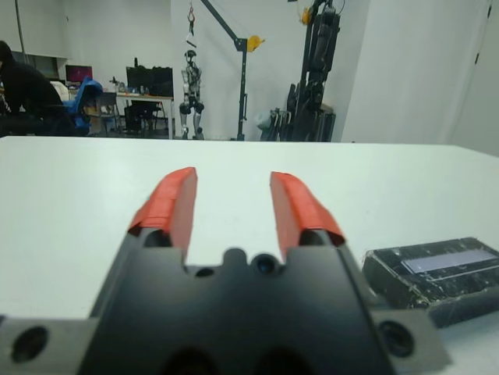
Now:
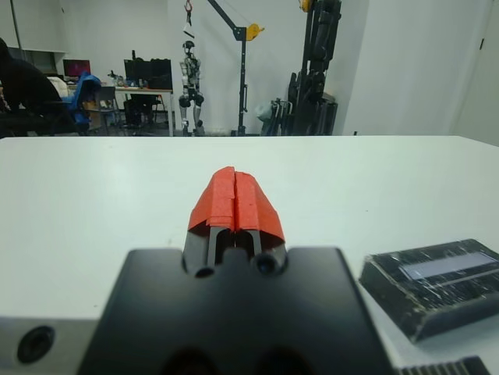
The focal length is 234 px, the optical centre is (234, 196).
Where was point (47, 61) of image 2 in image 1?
[50, 66]
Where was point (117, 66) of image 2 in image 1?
[119, 73]
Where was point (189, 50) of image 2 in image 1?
[190, 59]
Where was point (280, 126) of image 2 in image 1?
[278, 134]
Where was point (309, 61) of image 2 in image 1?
[308, 72]
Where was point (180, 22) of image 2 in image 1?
[183, 31]
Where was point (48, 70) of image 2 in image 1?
[50, 75]
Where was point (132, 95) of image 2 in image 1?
[133, 101]
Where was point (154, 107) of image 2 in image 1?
[155, 113]
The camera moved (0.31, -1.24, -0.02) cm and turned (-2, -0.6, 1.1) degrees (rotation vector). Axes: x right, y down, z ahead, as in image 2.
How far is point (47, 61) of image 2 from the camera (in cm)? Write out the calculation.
Same point in image 1: (50, 66)
Lens distortion: small
With the camera's turn undone = (50, 66) rotated by (2, 0.6, -1.1) degrees = (48, 60)
Parallax in x = 48 - 47 = 1 px, too small to triangulate
Depth by eye ≈ 327.7 cm
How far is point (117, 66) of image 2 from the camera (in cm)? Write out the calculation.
Same point in image 1: (119, 73)
Lens distortion: small
With the camera's turn undone = (119, 73) rotated by (2, 0.6, -1.1) degrees = (117, 65)
Parallax in y = 65 - 66 = -1 px, too small to triangulate
Depth by eye ≈ 322.9 cm
